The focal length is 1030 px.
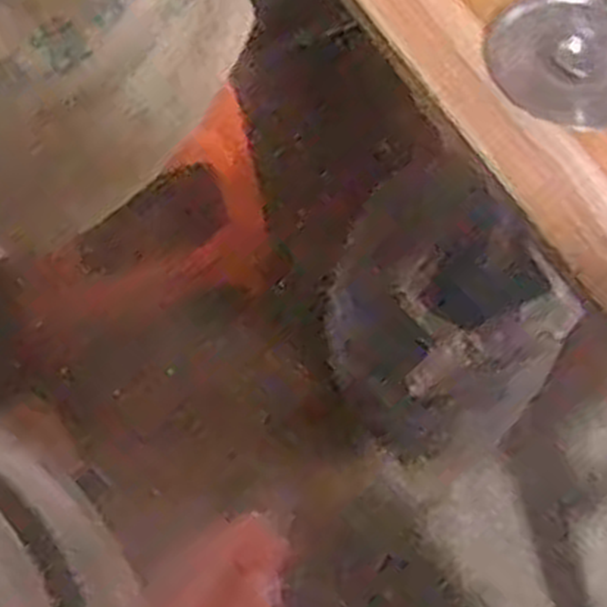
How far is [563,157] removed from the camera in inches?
30.36

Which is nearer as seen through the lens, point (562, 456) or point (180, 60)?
point (180, 60)

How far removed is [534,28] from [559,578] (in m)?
0.810

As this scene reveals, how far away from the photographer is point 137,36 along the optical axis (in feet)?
2.803

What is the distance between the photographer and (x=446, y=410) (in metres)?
1.351

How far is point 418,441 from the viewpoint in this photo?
1.376 meters

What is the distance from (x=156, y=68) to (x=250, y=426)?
0.575m

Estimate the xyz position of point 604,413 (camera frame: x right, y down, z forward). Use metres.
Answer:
(0.370, 0.135, 1.298)

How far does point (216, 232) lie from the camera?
1.249 m

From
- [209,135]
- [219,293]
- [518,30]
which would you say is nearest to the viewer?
[518,30]

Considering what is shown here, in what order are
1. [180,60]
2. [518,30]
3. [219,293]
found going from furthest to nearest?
[219,293], [180,60], [518,30]

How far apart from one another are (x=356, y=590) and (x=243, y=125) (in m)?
0.637

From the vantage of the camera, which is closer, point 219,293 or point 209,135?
point 209,135

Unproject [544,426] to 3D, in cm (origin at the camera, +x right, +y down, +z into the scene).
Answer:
(30.3, 15.5, 132.5)

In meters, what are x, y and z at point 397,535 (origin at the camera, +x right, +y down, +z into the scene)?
(0.125, 0.310, 1.400)

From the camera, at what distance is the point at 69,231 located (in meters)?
1.048

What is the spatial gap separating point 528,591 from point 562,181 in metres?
0.775

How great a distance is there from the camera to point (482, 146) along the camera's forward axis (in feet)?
2.538

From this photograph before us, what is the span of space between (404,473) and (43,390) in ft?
1.606

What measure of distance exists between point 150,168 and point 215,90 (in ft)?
0.572

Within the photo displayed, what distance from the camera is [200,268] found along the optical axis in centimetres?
126.8

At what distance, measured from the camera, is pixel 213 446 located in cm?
134.4
